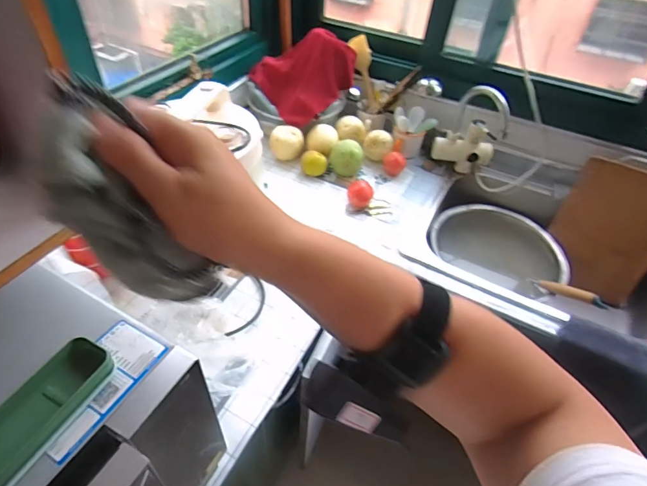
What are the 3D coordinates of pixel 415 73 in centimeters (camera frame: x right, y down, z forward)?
(24.9, -46.0, 111.4)

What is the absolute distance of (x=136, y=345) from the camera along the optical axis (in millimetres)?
397

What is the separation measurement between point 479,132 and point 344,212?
41.1cm

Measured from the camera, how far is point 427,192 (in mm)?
1096

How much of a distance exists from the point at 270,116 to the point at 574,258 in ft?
3.152

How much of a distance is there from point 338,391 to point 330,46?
1033 mm

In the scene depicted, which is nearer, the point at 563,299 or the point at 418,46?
the point at 563,299

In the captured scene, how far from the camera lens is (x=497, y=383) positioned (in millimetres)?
245

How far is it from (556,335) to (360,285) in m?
0.736

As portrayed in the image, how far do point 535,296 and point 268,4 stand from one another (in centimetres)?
107.1

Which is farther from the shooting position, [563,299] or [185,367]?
[563,299]

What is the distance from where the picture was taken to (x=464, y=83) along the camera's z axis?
1.135m

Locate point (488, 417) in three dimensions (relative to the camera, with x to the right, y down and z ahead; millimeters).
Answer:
(104, 110, 258)

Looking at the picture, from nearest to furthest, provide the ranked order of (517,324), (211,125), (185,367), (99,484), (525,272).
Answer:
(99,484), (185,367), (211,125), (517,324), (525,272)

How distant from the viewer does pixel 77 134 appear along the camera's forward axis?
0.619ft

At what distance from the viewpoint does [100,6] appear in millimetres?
986

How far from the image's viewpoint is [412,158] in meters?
1.163

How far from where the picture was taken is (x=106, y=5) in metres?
0.982

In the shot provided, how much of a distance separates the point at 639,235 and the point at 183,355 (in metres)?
1.132

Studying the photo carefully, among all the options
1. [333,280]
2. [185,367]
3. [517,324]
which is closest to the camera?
[333,280]

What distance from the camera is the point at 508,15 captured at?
993 millimetres

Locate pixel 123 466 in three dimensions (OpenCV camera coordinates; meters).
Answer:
(-0.165, 0.184, 0.328)

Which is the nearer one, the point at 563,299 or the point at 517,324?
the point at 517,324
